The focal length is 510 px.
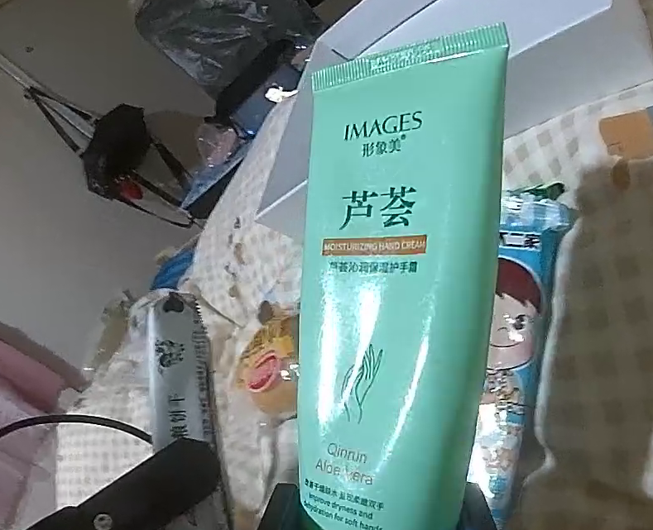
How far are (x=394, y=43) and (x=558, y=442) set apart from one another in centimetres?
33.0

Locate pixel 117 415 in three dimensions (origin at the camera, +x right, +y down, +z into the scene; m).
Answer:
(-0.254, 0.168, 0.556)

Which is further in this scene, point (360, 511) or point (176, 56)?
point (176, 56)

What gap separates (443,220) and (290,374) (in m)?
0.176

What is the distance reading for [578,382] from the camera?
144mm

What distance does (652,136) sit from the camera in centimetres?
14.6

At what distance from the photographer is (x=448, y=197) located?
8.9 cm

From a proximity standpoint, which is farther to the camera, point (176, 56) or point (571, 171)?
point (176, 56)

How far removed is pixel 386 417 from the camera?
9.0cm

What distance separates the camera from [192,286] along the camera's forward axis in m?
0.620

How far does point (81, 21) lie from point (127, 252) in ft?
3.380

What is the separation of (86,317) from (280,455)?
1492 mm

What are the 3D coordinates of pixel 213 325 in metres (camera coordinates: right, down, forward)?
(-0.120, 0.061, 0.531)

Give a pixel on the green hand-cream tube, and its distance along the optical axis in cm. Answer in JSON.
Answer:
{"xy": [399, 297], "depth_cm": 9.2}

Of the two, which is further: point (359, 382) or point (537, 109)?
point (537, 109)

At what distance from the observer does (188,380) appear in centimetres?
15.0

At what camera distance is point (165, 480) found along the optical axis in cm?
12.8

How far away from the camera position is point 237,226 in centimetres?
52.2
